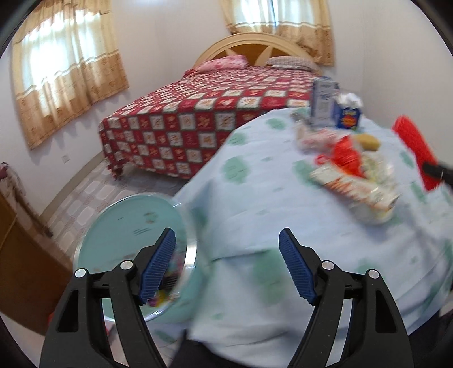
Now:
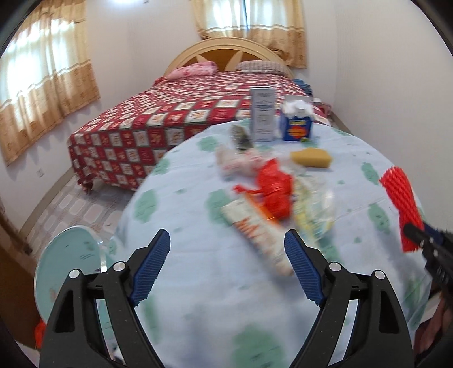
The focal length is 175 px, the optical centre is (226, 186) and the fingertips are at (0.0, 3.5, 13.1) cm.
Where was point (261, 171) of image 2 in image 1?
[337, 146]
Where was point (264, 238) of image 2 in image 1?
[358, 190]
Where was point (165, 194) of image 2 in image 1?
[253, 161]
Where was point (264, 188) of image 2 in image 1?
[341, 159]
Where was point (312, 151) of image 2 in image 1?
[366, 136]
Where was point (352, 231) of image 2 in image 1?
[403, 199]
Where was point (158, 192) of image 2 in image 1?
[245, 159]
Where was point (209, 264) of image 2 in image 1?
[314, 216]
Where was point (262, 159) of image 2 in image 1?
[336, 136]
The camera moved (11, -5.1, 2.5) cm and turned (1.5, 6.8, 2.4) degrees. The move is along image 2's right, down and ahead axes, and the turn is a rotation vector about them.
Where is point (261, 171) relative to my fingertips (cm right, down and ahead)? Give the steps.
In image 1: (337, 146)
Lens distortion: too large to triangulate
Estimated depth ≈ 25.4 cm
Right of the camera = (x - centre x) * depth / focal length = (261 - 226) * 25.4 / 175 = 5.1 cm
Down from the camera = (y - centre y) * depth / focal length = (171 - 186) * 25.4 / 175 = -2.2 cm
From the fingertips = (right, down, depth) - fingertips = (5.1, -2.2, 25.4) - (0.0, 3.5, 13.1) = (5.1, -5.7, 12.3) cm
Between the fingers? no
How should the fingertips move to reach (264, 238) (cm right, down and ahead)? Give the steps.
In image 1: (358, 190)
Lens distortion: too large to triangulate
Estimated depth ≈ 18.2 cm
Right of the camera ≈ 4.1 cm
Down from the camera ≈ 5.7 cm
From the fingertips = (right, down, depth) - fingertips = (4.1, 5.7, 18.2) - (0.0, 3.5, 13.1) = (4.1, 2.2, 5.1) cm
Between the fingers? no
